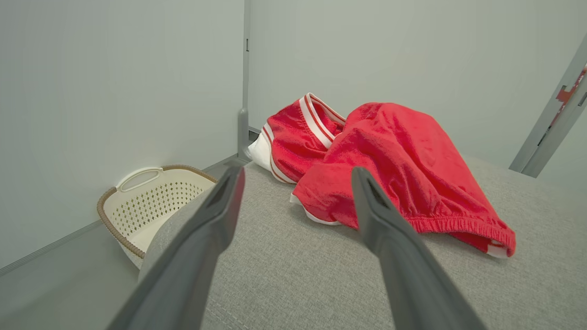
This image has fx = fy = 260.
**Question:** I'm trying to figure out if the point at [287, 305] or the point at [570, 35] is closer to the camera. Which? Tell me briefly.
**Answer:** The point at [287, 305], I think.

**Question:** I'm trying to figure out if the point at [98, 258] or the point at [167, 292] is closer to the camera. Which? Tell me briefly.
**Answer:** The point at [167, 292], I think.

**Question:** I'm trying to figure out if the point at [501, 206] or the point at [82, 93] is closer to the camera. Which? Tell me briefly.
**Answer:** The point at [501, 206], I think.

